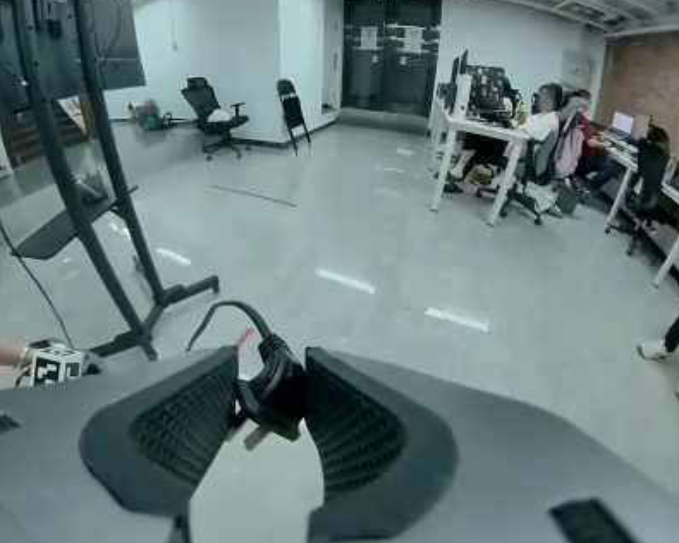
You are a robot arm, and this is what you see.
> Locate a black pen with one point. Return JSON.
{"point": null}
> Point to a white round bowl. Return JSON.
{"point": null}
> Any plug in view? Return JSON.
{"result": true}
